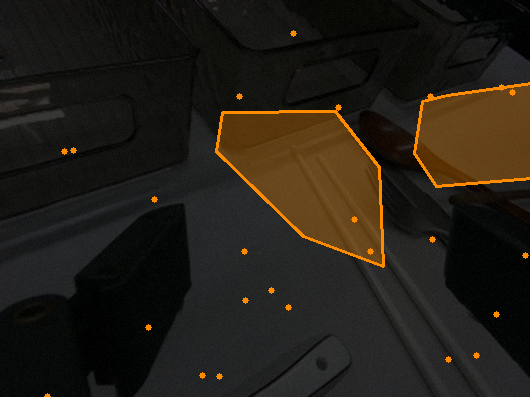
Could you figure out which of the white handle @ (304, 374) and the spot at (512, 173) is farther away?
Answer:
The spot at (512, 173) is more distant.
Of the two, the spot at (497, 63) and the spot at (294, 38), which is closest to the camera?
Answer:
It looks like the spot at (294, 38) is nearer.
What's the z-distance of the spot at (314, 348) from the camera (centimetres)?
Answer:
It's roughly 16.8 cm from the lens.
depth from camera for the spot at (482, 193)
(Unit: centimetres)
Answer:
Depth: 25.9 cm.
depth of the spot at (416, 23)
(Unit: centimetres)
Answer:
Looks like 24.8 cm.
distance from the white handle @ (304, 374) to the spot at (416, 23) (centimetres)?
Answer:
I get 24.0 cm.
